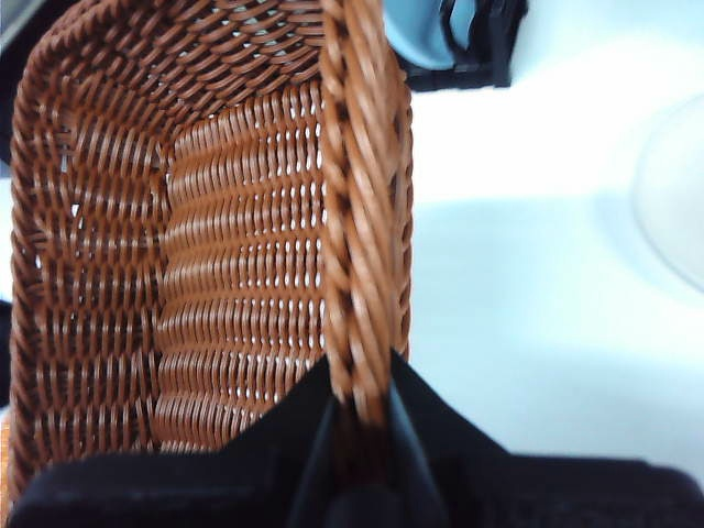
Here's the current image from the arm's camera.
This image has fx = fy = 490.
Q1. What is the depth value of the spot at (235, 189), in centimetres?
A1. 24.0

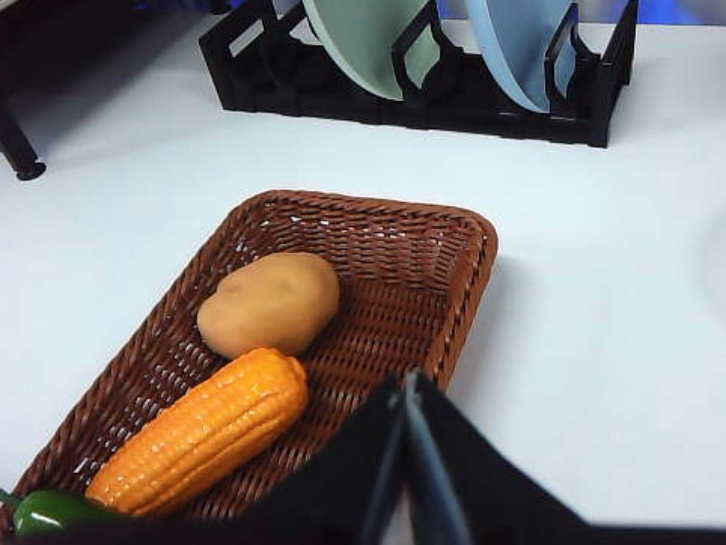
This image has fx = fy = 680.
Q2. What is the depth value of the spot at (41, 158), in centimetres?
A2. 72.6

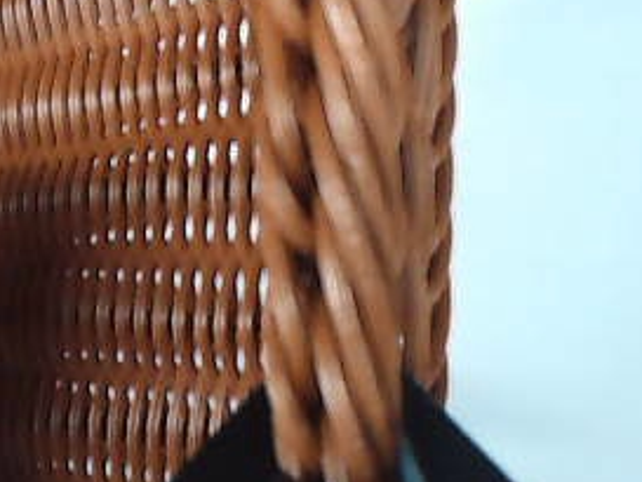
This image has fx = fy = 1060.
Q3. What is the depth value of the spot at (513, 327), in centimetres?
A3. 33.8

